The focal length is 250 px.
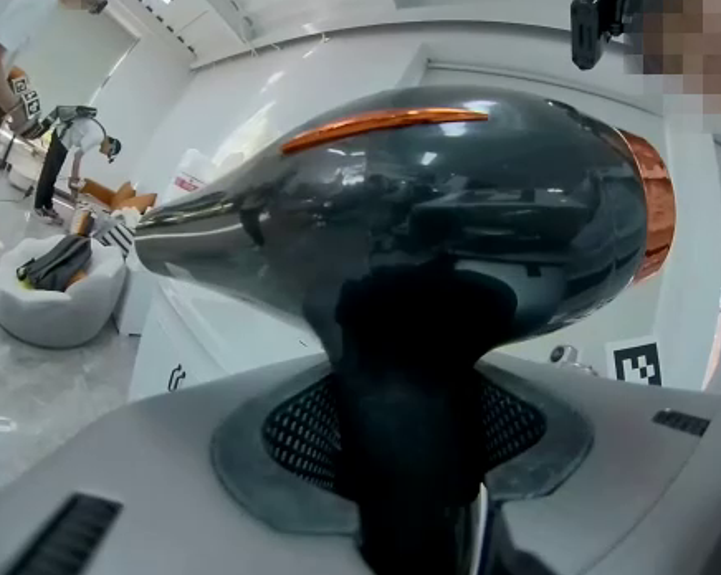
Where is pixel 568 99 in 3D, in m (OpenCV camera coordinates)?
(1.184, -1.031, 0.869)

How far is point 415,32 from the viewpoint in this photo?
114.0 centimetres

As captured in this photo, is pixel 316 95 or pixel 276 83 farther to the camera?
pixel 276 83

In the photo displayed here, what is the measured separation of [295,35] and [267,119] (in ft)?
3.262

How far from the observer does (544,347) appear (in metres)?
0.869

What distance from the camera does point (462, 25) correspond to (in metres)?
0.942

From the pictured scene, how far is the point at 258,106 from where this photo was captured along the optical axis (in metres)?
1.695

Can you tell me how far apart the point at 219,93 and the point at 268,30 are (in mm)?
904

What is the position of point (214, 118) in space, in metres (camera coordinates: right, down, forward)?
(-1.561, -1.626, 2.022)

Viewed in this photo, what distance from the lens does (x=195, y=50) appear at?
2.430 meters

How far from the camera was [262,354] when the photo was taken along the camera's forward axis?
951 millimetres

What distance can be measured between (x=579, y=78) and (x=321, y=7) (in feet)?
7.005

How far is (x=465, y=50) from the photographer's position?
1.050m

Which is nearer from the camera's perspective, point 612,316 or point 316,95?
point 612,316

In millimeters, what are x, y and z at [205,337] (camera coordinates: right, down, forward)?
(-521, 185, 811)

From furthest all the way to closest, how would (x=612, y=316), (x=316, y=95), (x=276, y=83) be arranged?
(x=276, y=83) > (x=316, y=95) > (x=612, y=316)

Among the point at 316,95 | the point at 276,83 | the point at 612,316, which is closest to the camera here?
the point at 612,316

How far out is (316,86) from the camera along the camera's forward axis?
1441 mm

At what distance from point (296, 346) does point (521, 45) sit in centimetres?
201.9

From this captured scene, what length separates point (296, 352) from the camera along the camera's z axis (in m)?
0.996

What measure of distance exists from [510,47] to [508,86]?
0.854ft

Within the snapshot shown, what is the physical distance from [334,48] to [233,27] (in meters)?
1.429
